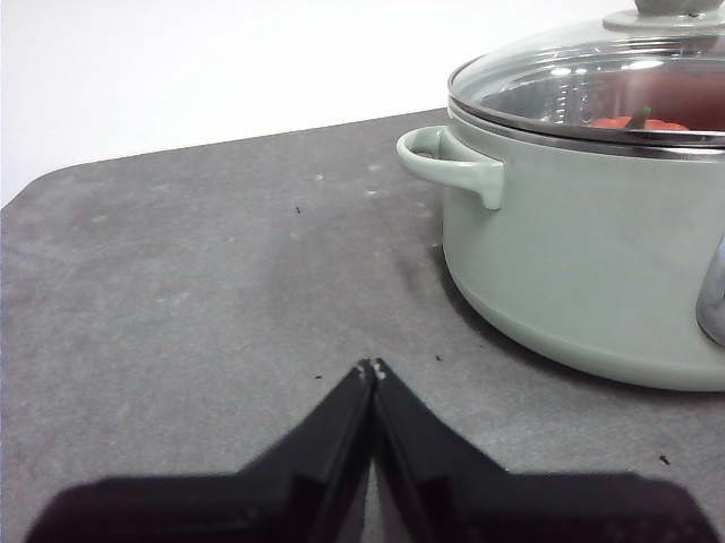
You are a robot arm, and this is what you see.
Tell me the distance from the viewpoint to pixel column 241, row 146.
70.6 cm
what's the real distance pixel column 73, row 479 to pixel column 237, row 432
8.3 cm
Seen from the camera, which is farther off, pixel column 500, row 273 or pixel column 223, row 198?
pixel column 223, row 198
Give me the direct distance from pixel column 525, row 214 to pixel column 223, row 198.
39.1 cm
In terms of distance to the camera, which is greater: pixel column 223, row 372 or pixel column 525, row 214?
pixel column 223, row 372
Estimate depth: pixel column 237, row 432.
27.5 cm
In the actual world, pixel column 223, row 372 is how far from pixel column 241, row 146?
46.3 cm
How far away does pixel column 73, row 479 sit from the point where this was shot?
26.1 cm
